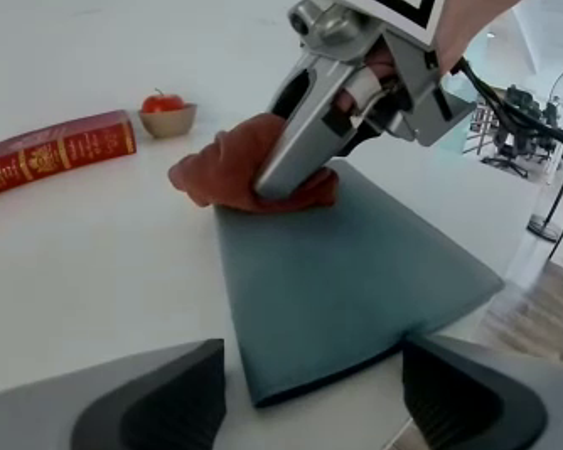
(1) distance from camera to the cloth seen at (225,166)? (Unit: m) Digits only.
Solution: 0.168
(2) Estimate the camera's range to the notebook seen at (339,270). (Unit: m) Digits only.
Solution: 0.128
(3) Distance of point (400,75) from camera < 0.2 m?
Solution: yes
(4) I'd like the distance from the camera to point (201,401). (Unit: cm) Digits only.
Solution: 7.7
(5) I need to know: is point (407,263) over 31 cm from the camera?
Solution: no
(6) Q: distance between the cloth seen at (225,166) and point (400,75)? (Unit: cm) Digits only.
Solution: 12.2
